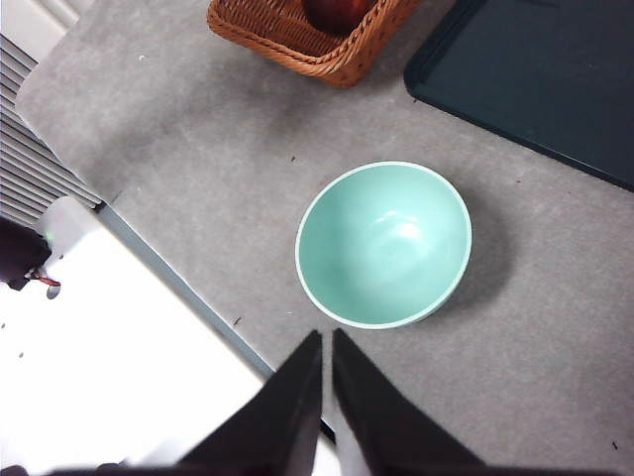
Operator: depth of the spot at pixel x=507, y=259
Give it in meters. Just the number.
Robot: 0.318
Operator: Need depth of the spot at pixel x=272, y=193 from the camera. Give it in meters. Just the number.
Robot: 0.414
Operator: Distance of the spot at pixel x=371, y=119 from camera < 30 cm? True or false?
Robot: False
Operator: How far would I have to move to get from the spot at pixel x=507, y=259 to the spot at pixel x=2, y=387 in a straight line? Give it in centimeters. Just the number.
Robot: 48.5
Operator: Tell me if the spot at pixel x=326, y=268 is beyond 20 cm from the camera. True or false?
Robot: True
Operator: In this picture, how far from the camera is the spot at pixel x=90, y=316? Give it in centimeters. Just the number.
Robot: 43.4
